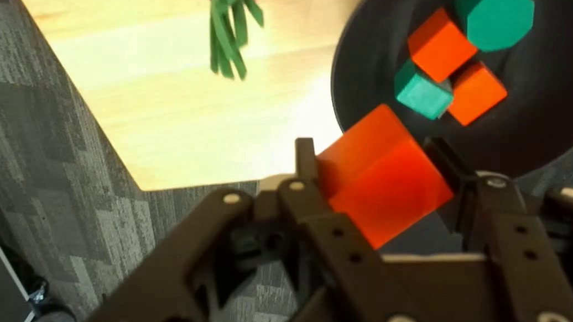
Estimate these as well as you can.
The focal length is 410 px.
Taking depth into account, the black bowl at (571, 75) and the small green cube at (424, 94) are 9 cm apart.
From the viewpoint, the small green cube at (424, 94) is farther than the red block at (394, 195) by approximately 14 cm.
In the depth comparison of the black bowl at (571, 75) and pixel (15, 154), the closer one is the black bowl at (571, 75).
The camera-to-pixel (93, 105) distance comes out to 37 cm.
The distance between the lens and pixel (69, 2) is 31 cm.
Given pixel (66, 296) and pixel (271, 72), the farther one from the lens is pixel (66, 296).
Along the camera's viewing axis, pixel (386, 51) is 29 cm out.
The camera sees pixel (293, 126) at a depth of 35 cm.
